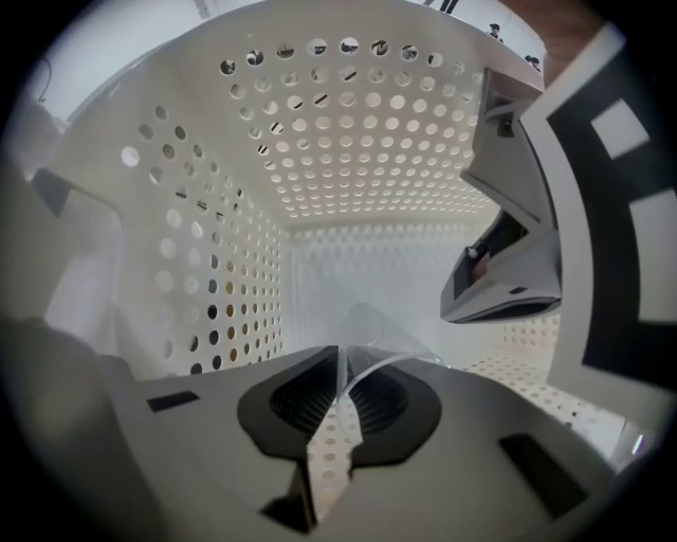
### Verify: the spot at pixel (394, 240) has smaller depth from the camera than the spot at pixel (452, 317). Answer yes or no.
No.

### Verify: the spot at pixel (420, 199) has smaller depth from the camera than the spot at pixel (396, 267). Answer yes or no.
Yes.

### need distance the spot at pixel (394, 240) to the spot at pixel (432, 281)
0.073 m.

### From this vantage point, how far off is the spot at pixel (337, 248)?
0.201 m.

### Calculate the distance from the spot at pixel (436, 214) to the spot at pixel (337, 248).
0.139 m.

### How far does the spot at pixel (436, 214) lie from the point of view of this shot?
0.190 m.

### Let me know the depth of the spot at pixel (432, 281).
0.195 m.

